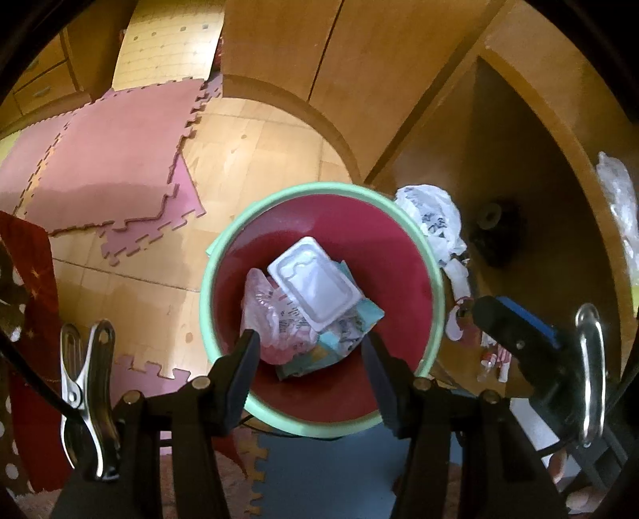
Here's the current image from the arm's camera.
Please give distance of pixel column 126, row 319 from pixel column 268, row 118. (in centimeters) 61.6 cm
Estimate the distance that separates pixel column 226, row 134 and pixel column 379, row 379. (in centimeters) 64.3 cm
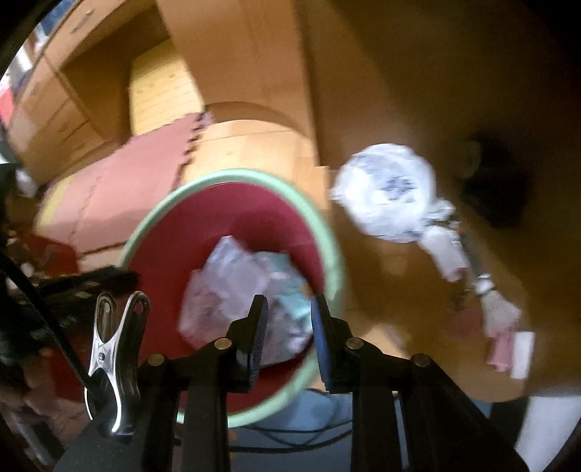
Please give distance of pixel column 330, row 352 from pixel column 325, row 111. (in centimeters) 29.3 cm
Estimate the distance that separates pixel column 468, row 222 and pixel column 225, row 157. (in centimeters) 62.0 cm
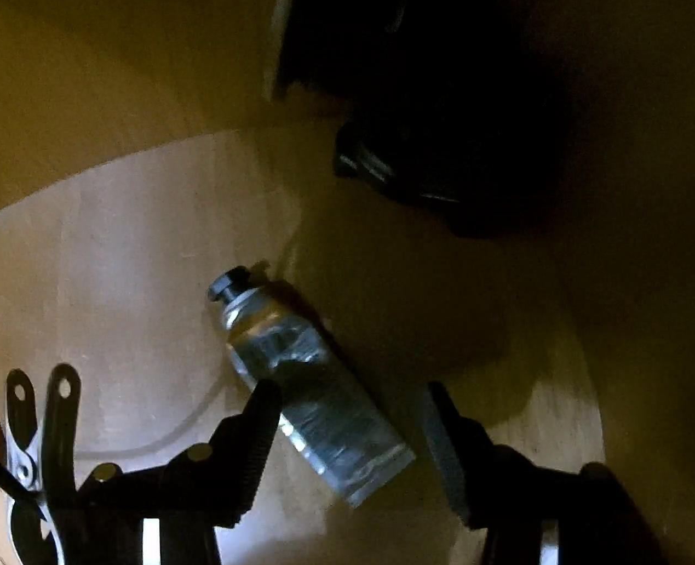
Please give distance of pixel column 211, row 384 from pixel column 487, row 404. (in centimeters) 11.8 cm
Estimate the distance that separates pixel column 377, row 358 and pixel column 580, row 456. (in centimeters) 13.1 cm
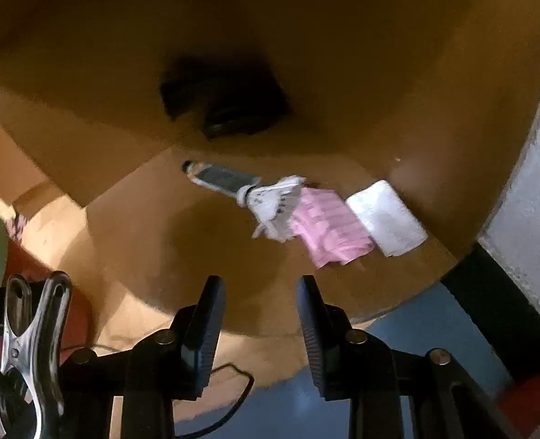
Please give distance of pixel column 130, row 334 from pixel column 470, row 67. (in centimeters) 54.7 cm
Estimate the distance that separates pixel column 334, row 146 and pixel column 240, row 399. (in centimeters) 35.5 cm
